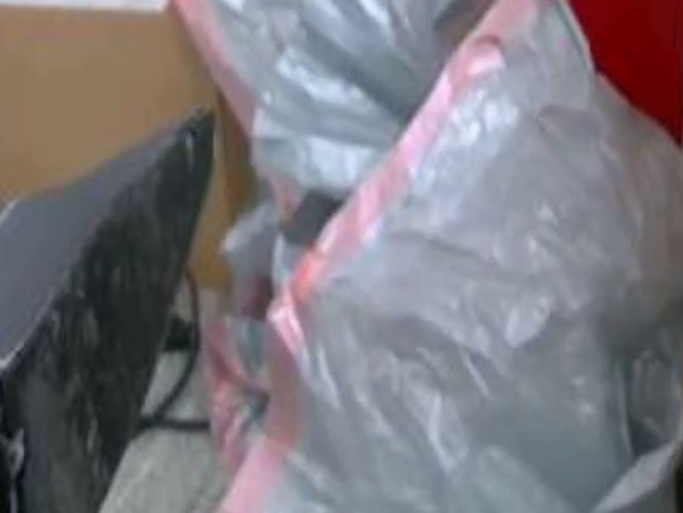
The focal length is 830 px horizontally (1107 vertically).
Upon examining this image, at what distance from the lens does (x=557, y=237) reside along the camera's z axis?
18.27 inches

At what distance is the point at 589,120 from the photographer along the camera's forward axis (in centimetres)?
48.2

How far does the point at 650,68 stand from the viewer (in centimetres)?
80.5

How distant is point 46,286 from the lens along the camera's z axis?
0.092 metres

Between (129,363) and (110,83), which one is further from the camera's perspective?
(110,83)

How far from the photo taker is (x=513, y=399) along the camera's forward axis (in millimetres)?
451

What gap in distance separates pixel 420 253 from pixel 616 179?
0.120 metres

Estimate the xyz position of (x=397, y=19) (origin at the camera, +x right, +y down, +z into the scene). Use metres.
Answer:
(0.053, -0.167, 0.763)

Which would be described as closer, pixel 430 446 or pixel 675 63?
pixel 430 446

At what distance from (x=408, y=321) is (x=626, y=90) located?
0.457 metres

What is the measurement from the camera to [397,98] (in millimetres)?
755

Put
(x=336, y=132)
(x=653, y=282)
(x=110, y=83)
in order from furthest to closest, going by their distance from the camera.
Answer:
(x=110, y=83) > (x=336, y=132) > (x=653, y=282)

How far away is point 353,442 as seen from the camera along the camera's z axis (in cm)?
48.0

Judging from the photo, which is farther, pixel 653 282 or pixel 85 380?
pixel 653 282

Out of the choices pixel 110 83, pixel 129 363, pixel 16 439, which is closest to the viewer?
pixel 16 439

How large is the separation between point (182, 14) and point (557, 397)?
0.516m

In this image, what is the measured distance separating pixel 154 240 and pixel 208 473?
0.636m

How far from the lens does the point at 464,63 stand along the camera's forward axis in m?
0.522

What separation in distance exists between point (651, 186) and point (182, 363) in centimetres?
50.4

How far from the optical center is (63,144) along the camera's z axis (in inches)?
36.95

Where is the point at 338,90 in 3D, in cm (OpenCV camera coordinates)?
(-0.1, -11.3, 74.6)

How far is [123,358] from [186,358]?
744 mm

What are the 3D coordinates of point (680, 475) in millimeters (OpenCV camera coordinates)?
(188, 92, 449)
